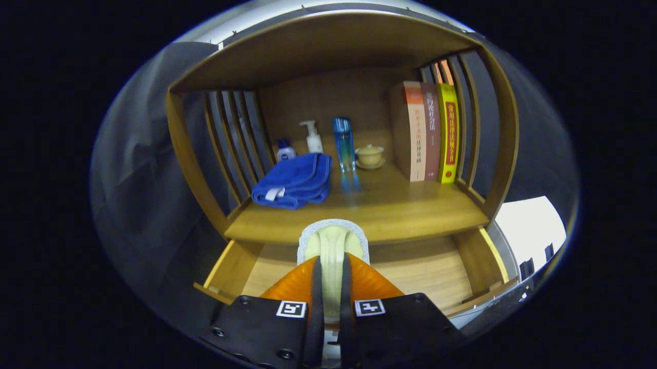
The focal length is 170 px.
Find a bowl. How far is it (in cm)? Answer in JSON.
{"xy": [370, 152], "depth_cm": 46.8}
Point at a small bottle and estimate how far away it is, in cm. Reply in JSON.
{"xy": [286, 152], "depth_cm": 53.5}
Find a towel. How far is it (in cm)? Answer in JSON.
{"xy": [295, 185], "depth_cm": 36.8}
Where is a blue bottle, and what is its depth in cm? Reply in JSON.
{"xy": [341, 122], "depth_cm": 44.6}
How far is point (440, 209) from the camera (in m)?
0.284
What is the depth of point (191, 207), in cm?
60.4
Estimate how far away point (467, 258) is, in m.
0.246
